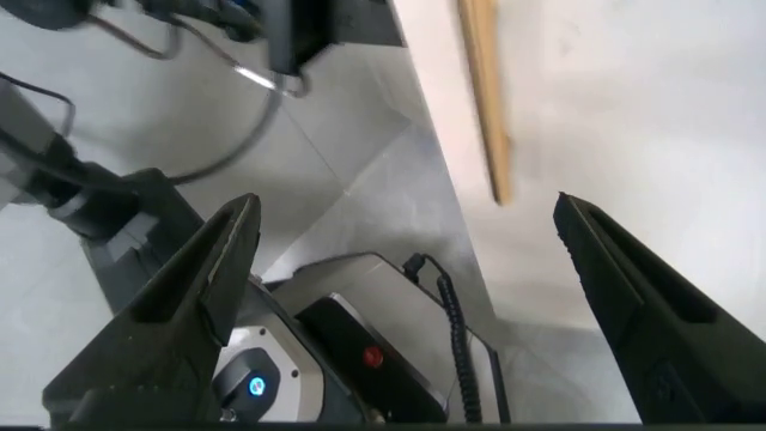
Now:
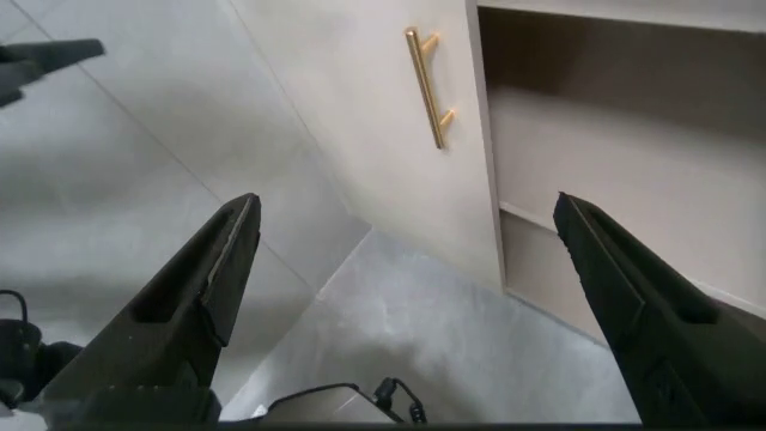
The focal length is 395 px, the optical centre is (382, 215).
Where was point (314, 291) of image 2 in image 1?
[343, 186]
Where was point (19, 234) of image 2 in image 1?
[45, 60]
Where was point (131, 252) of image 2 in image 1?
[159, 104]
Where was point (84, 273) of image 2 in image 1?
[113, 119]
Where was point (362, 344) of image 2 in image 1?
[388, 240]
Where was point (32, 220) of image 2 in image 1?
[57, 47]
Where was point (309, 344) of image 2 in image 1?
[335, 237]
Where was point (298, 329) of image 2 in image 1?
[326, 223]
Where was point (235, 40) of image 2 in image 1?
out of view
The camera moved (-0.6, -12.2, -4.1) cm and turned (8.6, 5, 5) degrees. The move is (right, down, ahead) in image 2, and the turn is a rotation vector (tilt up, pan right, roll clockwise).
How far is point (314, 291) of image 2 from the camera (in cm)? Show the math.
Same point in image 1: (343, 186)
Lens distortion: small
With the camera's turn undone = (343, 186) rotated by (-8.6, -5, -5) degrees = (308, 250)
Parallax in y = 250 - 291 = -41 px
Pixels from centre = 250 - 215 = 35 px
Depth = (focal length · move down - pixels from centre · move ahead) / parallax = (395 · (-12.2) - 35 · (-4.1)) / (-41) = (-4819 - (-143.5)) / (-41) = -4675.5 / (-41) = 114.0 cm
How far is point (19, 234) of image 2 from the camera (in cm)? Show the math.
Same point in image 1: (45, 60)
Lens distortion: small
With the camera's turn undone = (45, 60) rotated by (-8.6, -5, -5) degrees = (-13, 147)
Parallax in y = 147 - 234 = -87 px
Pixels from centre = 147 - 215 = -68 px
Depth = (focal length · move down - pixels from centre · move ahead) / parallax = (395 · (-12.2) - (-68) · (-4.1)) / (-87) = (-4819 - 278.8) / (-87) = -5097.8 / (-87) = 58.6 cm
